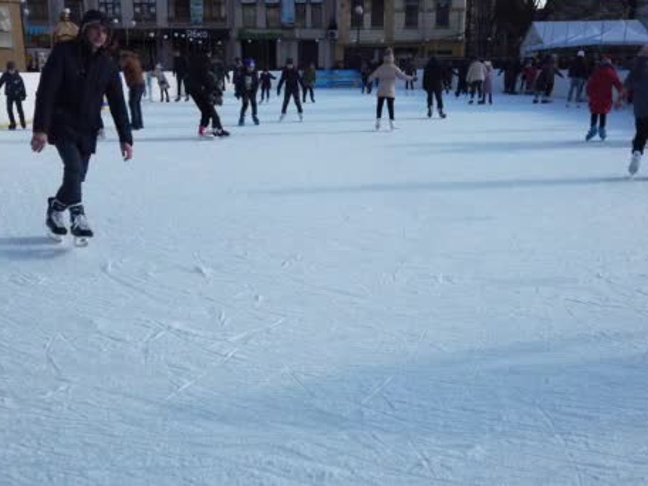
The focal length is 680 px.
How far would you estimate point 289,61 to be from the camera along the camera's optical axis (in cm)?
1253

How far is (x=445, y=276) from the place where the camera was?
324 cm

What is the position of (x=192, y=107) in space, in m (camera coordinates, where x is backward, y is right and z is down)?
(-16.66, -3.26, -3.36)

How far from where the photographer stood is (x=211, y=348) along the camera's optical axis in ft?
7.74

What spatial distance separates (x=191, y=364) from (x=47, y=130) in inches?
72.7

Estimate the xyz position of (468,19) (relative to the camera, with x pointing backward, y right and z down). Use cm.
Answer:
(-3753, 793, -1233)

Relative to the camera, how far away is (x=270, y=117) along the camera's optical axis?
13.7 metres

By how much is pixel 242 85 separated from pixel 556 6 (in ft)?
110

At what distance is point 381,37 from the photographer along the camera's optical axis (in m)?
38.2

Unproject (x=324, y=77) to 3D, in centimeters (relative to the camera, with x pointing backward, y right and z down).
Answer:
(-3090, 3, -756)

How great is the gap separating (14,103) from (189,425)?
11.7 m

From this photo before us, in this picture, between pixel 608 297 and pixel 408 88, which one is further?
pixel 408 88

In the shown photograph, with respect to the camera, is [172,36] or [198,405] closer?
[198,405]

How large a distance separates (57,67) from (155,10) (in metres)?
36.4

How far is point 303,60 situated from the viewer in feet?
125

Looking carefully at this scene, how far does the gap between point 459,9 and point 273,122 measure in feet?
95.5

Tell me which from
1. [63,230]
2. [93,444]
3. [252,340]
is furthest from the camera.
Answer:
[63,230]

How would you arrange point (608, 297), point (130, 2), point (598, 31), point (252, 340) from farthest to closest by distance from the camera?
1. point (130, 2)
2. point (598, 31)
3. point (608, 297)
4. point (252, 340)

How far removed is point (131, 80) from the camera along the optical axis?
10.5 metres

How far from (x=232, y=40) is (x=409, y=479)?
38084mm

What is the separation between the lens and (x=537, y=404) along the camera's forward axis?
1.98m

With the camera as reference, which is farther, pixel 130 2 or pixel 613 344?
pixel 130 2

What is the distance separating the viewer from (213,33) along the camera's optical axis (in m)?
37.3
